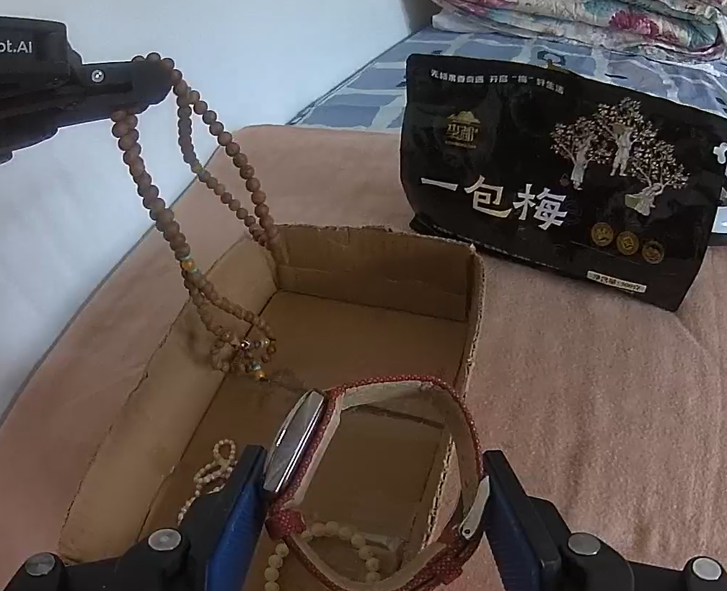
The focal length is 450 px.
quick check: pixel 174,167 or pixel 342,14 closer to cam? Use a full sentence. Looking at pixel 174,167 and pixel 342,14, what sits nearer the lens is pixel 174,167.
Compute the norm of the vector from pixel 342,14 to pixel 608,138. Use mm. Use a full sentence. The distance from pixel 342,14 to pixel 608,138 is 641 mm.
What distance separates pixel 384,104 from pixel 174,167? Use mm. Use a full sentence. Pixel 384,104 and pixel 174,167 are 316 mm apart.
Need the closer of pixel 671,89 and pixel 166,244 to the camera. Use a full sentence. Looking at pixel 671,89 and pixel 166,244, the camera sits closer to pixel 166,244.
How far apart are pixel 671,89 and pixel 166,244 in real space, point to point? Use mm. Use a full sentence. The segment joining pixel 671,89 and pixel 166,244 has a length of 852 mm.
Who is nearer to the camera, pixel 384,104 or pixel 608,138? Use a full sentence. Checking pixel 384,104 against pixel 608,138, the one with less depth is pixel 608,138.
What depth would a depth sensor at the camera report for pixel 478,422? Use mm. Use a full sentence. The scene depth at pixel 478,422 is 248 mm.
